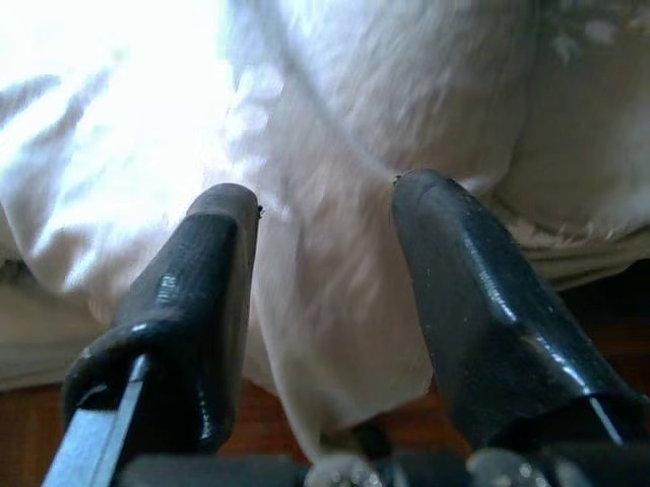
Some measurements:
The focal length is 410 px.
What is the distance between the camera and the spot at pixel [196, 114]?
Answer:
~19.5 centimeters
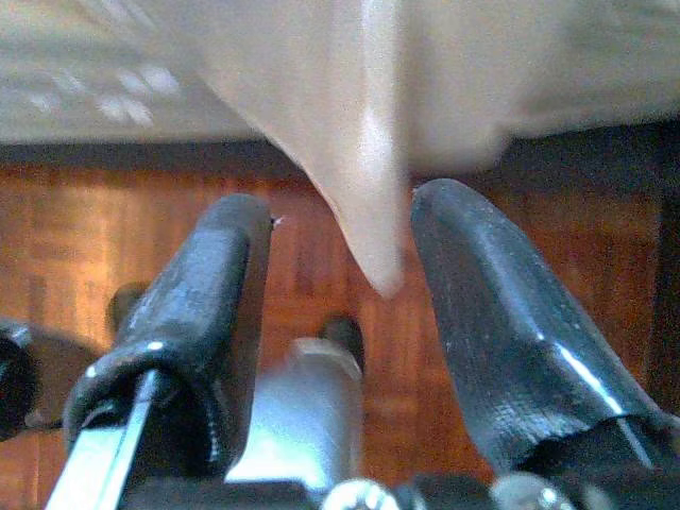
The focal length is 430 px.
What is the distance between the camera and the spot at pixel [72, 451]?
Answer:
~5.7 centimeters
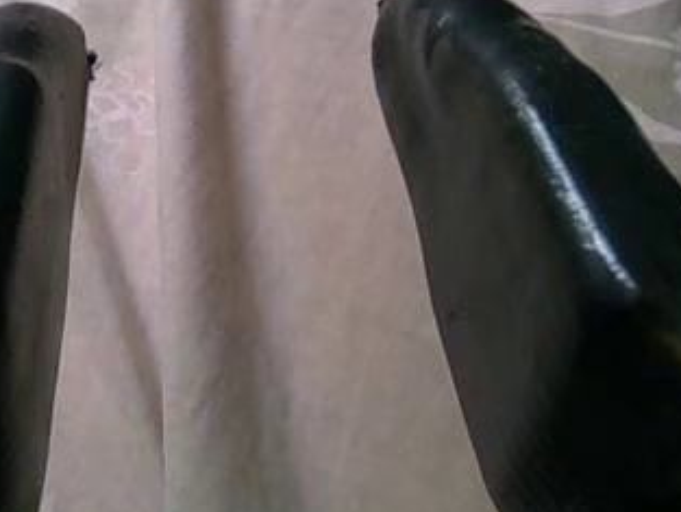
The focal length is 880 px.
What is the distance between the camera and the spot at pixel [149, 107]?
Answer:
~29.6 centimeters
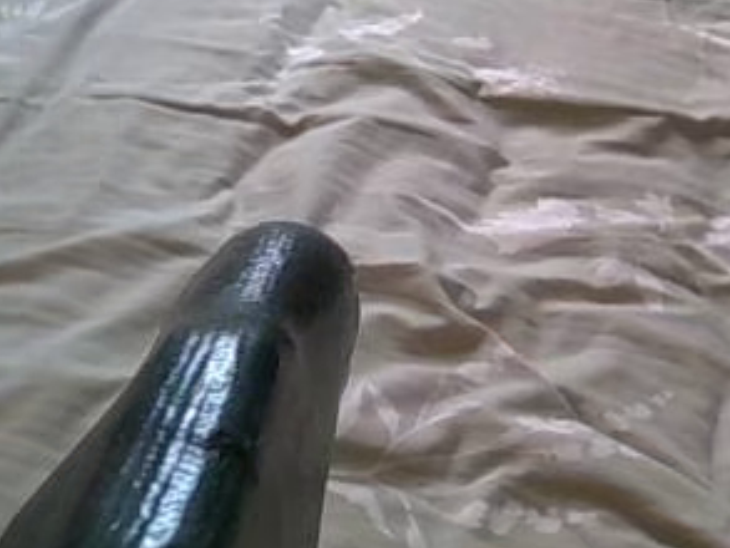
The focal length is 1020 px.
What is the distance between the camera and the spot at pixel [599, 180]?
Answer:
~64.8 centimeters
